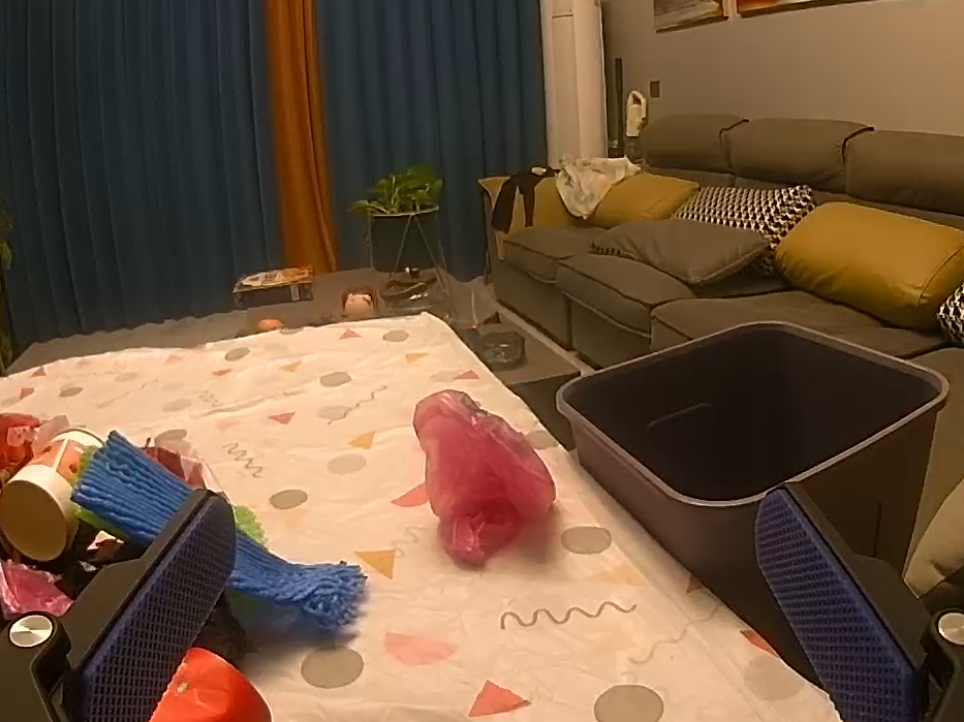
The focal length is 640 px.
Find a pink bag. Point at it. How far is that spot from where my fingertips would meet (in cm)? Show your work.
Where the fingertips would meet: at (496, 498), depth ≈ 12.9 cm
Pink bag: at (486, 477), depth ≈ 38.3 cm
Ahead = object depth − fingertip depth = 38.3 − 12.9 = 25.4 cm
Right of the fingertips ≈ -0.4 cm
Down from the fingertips ≈ 5.9 cm
Total distance = √(ahead² + right² + down²) = √(25.4² + (-0.4)² + 5.9²) = 26.1 cm
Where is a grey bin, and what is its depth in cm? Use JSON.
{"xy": [754, 441], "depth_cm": 54.7}
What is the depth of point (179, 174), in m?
3.056
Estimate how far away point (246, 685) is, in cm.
22.3
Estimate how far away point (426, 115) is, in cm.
343.7
